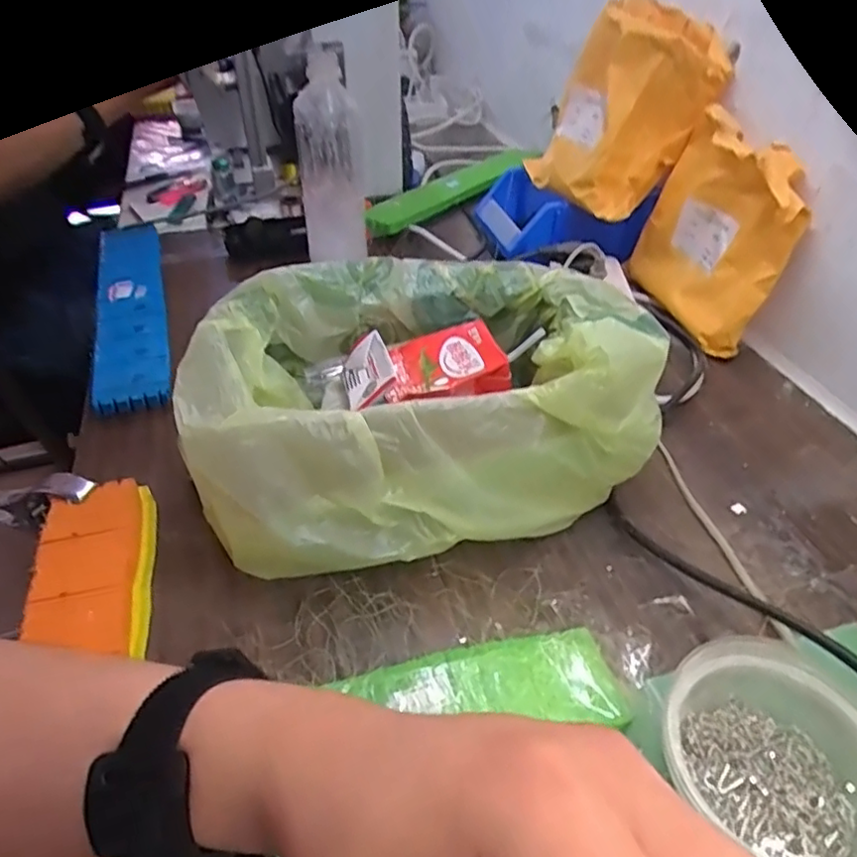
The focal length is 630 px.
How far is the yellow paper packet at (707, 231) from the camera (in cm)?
57.6
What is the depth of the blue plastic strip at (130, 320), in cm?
64.1
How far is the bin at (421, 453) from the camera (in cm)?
42.7
